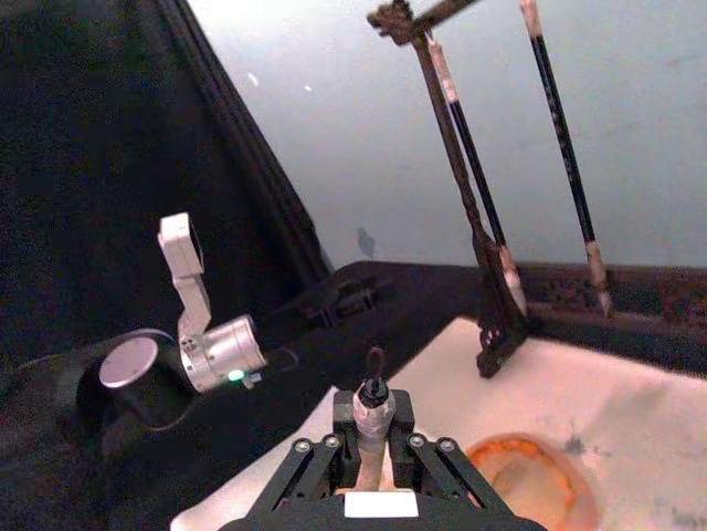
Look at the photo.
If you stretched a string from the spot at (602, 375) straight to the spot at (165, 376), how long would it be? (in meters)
Roughly 0.408m in a straight line.

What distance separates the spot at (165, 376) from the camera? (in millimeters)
The spot at (165, 376) sits about 419mm away.

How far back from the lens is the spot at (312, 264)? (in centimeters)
Looks like 111.1cm.

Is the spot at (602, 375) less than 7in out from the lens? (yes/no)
no

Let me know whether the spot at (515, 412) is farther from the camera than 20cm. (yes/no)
yes

